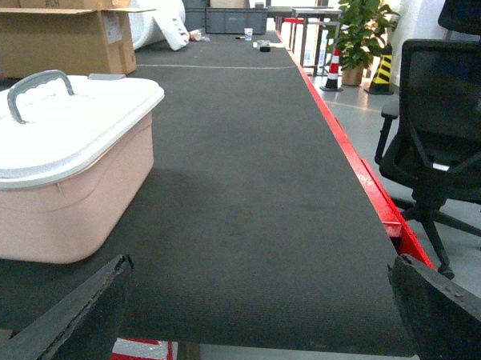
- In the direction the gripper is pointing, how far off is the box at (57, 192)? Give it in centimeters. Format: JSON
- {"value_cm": 20}
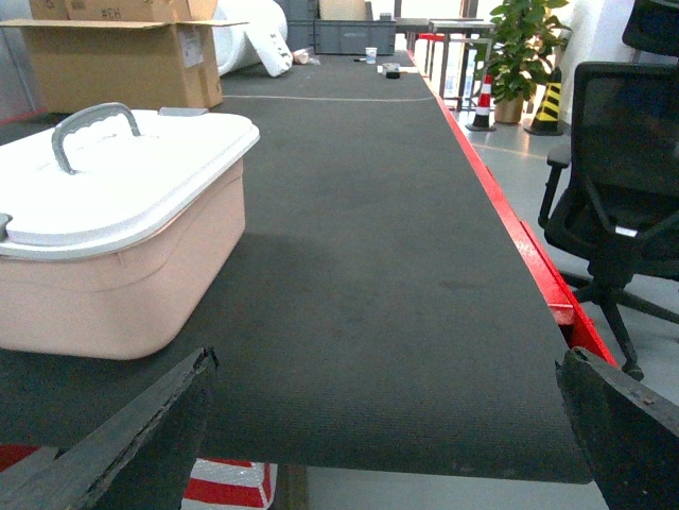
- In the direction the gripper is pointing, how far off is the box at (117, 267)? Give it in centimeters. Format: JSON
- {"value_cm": 20}
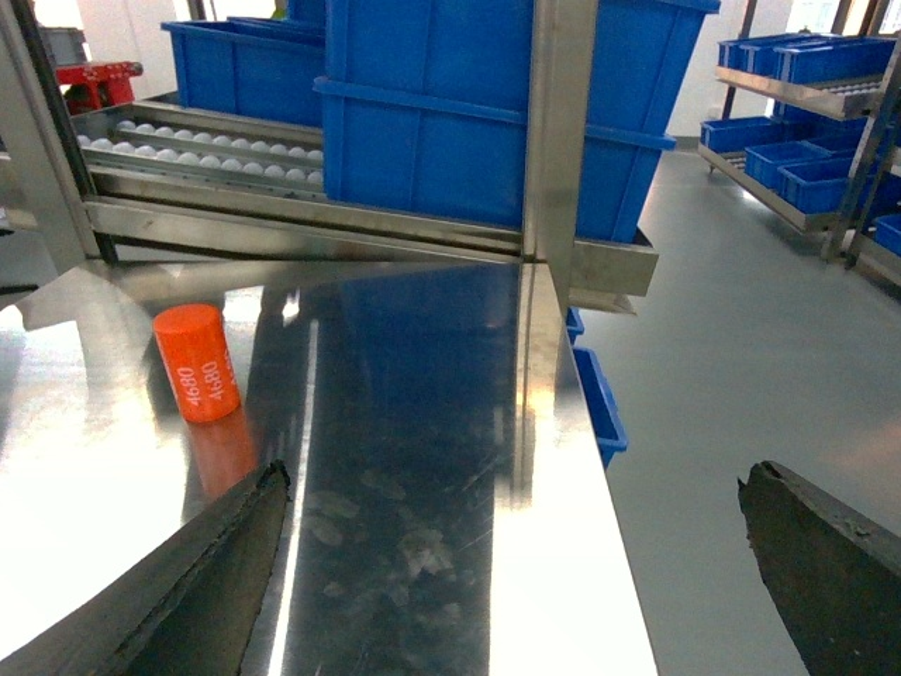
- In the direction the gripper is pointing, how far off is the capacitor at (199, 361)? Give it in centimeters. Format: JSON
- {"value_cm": 28}
